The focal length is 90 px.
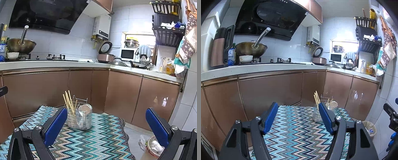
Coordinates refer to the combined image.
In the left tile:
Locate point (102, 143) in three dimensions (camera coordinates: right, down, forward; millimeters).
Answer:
(12, 301, 364)

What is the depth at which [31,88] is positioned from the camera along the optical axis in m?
0.52

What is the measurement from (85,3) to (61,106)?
1208 mm

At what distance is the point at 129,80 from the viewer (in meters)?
1.05

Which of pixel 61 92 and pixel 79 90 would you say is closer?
pixel 61 92

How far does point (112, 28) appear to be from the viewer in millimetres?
1726

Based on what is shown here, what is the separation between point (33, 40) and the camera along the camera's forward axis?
852 mm

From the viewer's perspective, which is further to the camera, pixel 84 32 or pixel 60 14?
pixel 84 32

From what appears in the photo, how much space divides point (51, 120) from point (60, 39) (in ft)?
4.33

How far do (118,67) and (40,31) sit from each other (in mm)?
1136

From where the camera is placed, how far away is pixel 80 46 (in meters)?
1.44

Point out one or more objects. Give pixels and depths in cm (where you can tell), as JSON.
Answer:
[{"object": "zigzag cloth", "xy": [89, 146], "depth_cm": 33.6}, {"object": "wire utensil holder", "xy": [80, 119]}, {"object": "white counter", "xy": [52, 64], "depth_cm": 61.5}]

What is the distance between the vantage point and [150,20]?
4.013ft

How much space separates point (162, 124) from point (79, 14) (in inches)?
51.65

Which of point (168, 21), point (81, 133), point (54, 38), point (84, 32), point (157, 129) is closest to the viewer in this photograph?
point (157, 129)

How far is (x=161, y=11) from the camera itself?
72.1 centimetres

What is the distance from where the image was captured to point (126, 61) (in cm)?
159.4

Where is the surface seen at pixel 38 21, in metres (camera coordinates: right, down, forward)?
(-0.710, -0.666, 0.734)
